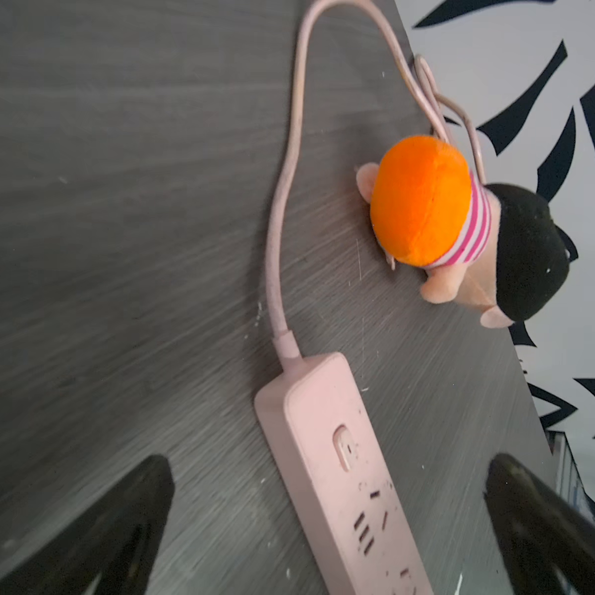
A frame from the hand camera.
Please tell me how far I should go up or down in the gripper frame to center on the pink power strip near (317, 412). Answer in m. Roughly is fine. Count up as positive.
-0.02
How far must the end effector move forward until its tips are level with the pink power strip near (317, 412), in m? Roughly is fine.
0.04
